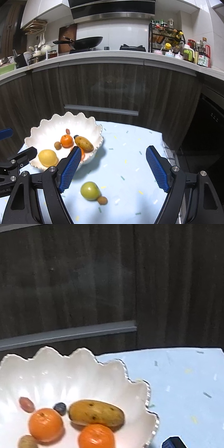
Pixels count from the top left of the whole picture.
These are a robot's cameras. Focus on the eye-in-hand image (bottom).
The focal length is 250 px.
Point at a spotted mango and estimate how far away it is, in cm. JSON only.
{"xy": [96, 413], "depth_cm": 30.9}
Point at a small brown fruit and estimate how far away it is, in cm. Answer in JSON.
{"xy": [27, 446], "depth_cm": 30.0}
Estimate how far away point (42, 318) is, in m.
0.693
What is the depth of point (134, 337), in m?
0.757
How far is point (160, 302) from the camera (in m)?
0.696
